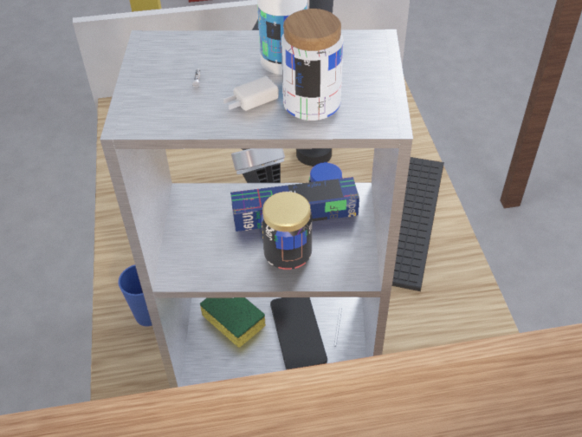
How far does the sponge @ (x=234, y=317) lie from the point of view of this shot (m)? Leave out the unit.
1.27
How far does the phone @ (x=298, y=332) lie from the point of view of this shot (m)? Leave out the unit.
1.28
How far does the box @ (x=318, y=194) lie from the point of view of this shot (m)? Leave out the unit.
1.07
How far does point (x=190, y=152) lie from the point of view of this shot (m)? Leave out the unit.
1.63
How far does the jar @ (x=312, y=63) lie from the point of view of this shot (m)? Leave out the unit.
0.75
